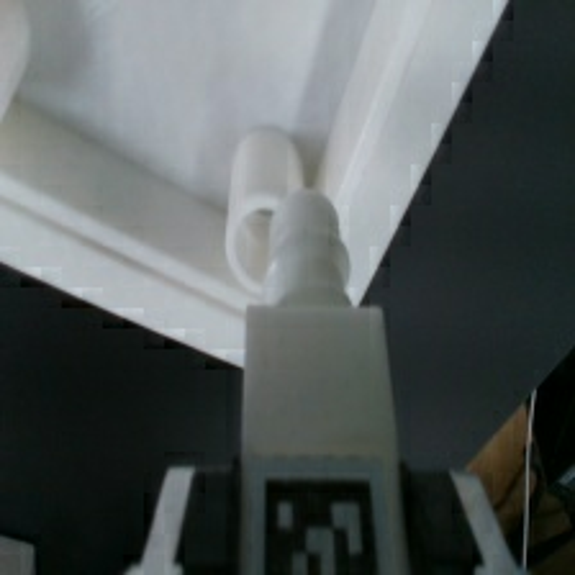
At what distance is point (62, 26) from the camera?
6.08 inches

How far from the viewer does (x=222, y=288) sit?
0.18 metres

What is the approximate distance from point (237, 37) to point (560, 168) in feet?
0.48

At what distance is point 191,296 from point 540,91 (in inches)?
6.11

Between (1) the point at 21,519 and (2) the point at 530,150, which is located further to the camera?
(1) the point at 21,519

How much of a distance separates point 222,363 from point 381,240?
119mm

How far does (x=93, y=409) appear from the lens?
26.4 centimetres

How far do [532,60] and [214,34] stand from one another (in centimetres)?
12.6

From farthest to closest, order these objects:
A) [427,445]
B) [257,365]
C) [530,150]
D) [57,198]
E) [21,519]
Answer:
1. [21,519]
2. [427,445]
3. [530,150]
4. [57,198]
5. [257,365]

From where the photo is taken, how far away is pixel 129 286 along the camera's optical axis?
176mm

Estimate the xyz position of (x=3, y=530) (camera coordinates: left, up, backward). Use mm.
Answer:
(243, -118, -342)

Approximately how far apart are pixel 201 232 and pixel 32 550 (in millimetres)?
295

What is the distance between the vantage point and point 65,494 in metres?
0.31

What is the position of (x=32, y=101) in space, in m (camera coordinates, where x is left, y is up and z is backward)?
(0.107, 0.042, -0.167)

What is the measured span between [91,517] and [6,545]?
0.282ft

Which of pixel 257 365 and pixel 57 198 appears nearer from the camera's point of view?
pixel 257 365

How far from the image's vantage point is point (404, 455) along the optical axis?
0.29m

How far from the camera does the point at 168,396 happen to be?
0.26 m

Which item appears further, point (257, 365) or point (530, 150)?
point (530, 150)

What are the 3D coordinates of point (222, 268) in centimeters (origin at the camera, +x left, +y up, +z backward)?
(3.1, 0.4, -17.8)

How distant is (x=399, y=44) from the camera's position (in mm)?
128

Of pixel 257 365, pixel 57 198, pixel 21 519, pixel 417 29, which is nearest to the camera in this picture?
pixel 257 365

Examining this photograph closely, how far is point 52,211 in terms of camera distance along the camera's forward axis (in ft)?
0.52
